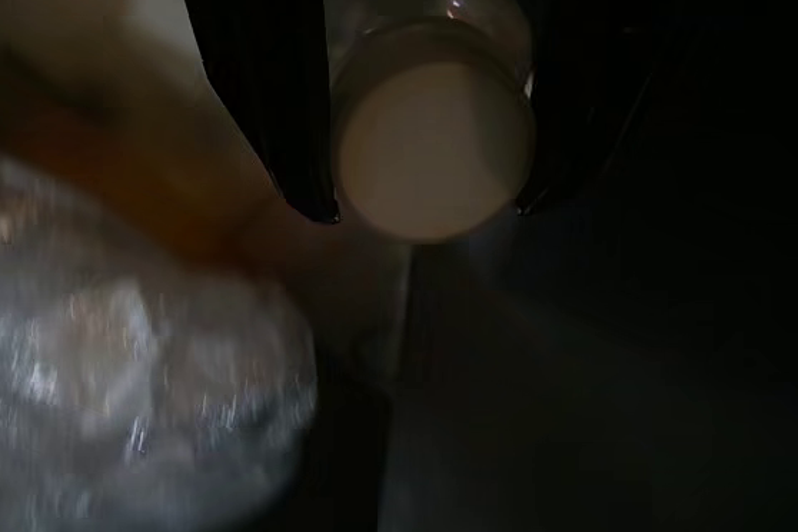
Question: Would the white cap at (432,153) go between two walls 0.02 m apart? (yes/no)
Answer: No

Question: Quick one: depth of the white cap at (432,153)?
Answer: 0.089 m

